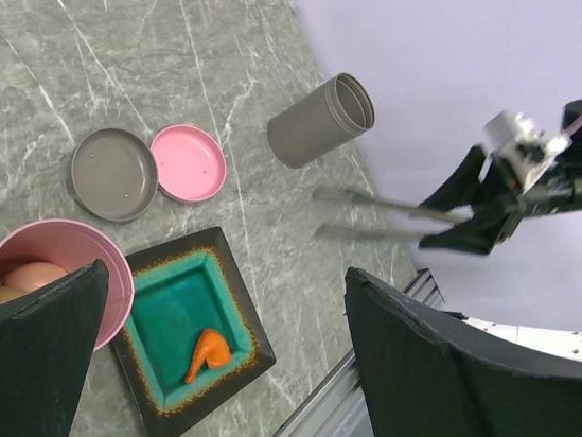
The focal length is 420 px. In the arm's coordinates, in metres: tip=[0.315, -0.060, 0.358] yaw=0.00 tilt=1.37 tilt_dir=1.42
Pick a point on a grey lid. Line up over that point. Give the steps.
Grey lid: pixel (113, 172)
Spot straight below the gripper: (18, 360)
Gap right in the picture ≈ 0.055 m
Gap up in the picture ≈ 0.227 m
Picture right, in the arm's axes = (cos(yaw), sin(yaw)) = (cos(0.00), sin(0.00)) = (1.000, 0.000)
Picture up, in the arm's axes = (-sin(yaw), cos(yaw)) = (0.000, 1.000)
Move = gap right · picture right + gap up · picture up = 0.055 · (1.000, 0.000) + 0.227 · (0.000, 1.000) = (0.055, 0.227) m
Target = tip + move = (0.315, -0.060) + (0.055, 0.227) = (0.370, 0.167) m
Length of the move = √(0.055² + 0.227²) = 0.234 m
Lined up to begin with (within 0.02 m)? 0.234 ≥ 0.02, so no
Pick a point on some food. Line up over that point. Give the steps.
Food: pixel (32, 276)
Spot straight below the gripper: (18, 360)
Gap right in the picture ≈ -0.016 m (measured parallel to the ground, though from here the point appears right of the landing spot)
Gap up in the picture ≈ 0.066 m
Picture right, in the arm's axes = (cos(yaw), sin(yaw)) = (cos(0.00), sin(0.00)) = (1.000, 0.000)
Picture up, in the arm's axes = (-sin(yaw), cos(yaw)) = (0.000, 1.000)
Move = gap right · picture right + gap up · picture up = -0.016 · (1.000, 0.000) + 0.066 · (0.000, 1.000) = (-0.016, 0.066) m
Target = tip + move = (0.315, -0.060) + (-0.016, 0.066) = (0.299, 0.006) m
Length of the move = √((-0.016)² + 0.066²) = 0.068 m
Lined up to begin with (within 0.02 m)? 0.068 ≥ 0.02, so no
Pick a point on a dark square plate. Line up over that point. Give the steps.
Dark square plate: pixel (190, 286)
Spot straight below the gripper: (18, 360)
Gap right in the picture ≈ 0.180 m
Gap up in the picture ≈ 0.107 m
Picture right, in the arm's axes = (cos(yaw), sin(yaw)) = (cos(0.00), sin(0.00)) = (1.000, 0.000)
Picture up, in the arm's axes = (-sin(yaw), cos(yaw)) = (0.000, 1.000)
Move = gap right · picture right + gap up · picture up = 0.180 · (1.000, 0.000) + 0.107 · (0.000, 1.000) = (0.180, 0.107) m
Target = tip + move = (0.315, -0.060) + (0.180, 0.107) = (0.495, 0.047) m
Length of the move = √(0.180² + 0.107²) = 0.209 m
Lined up to begin with (within 0.02 m)? 0.209 ≥ 0.02, so no
